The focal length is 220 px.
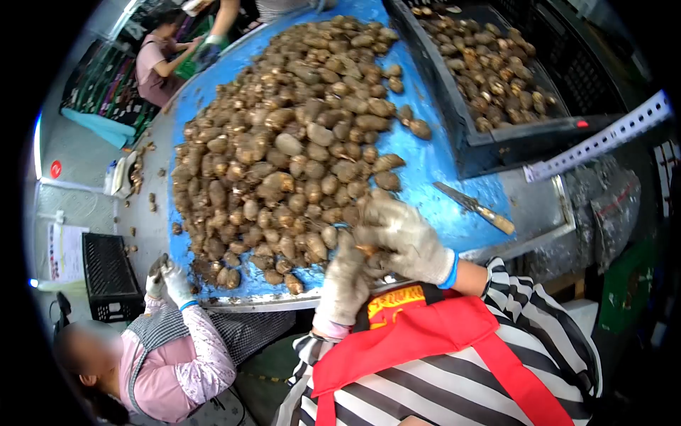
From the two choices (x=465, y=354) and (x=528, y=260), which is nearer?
(x=465, y=354)

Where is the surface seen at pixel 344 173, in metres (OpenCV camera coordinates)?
(-0.021, -0.084, 0.424)

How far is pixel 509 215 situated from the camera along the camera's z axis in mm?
398

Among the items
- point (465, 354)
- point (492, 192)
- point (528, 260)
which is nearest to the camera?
point (465, 354)

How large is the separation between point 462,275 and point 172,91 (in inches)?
87.38

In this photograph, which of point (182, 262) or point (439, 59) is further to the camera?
point (182, 262)

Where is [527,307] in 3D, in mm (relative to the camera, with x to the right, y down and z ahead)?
(249, 133, 219)

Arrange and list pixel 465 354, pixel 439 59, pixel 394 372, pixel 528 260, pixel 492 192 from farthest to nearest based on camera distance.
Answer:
1. pixel 528 260
2. pixel 492 192
3. pixel 439 59
4. pixel 394 372
5. pixel 465 354

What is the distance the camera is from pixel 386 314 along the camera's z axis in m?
0.321

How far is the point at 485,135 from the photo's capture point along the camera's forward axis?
0.703 feet

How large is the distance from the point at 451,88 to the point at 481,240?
0.319 metres

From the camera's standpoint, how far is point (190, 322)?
39.7 cm

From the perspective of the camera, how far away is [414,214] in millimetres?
319

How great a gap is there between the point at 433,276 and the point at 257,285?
0.453 metres

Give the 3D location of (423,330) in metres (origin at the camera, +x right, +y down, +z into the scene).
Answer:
(0.075, 0.125, 0.206)

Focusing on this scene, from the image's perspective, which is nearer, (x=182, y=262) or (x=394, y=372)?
(x=394, y=372)

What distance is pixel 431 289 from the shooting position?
0.326 meters

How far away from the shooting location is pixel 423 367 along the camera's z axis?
18.1 centimetres

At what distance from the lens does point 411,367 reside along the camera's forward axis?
18.8 cm

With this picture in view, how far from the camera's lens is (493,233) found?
1.312 ft

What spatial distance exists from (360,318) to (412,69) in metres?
0.586

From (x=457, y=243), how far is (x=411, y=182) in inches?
6.45

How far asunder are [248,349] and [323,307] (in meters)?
0.489
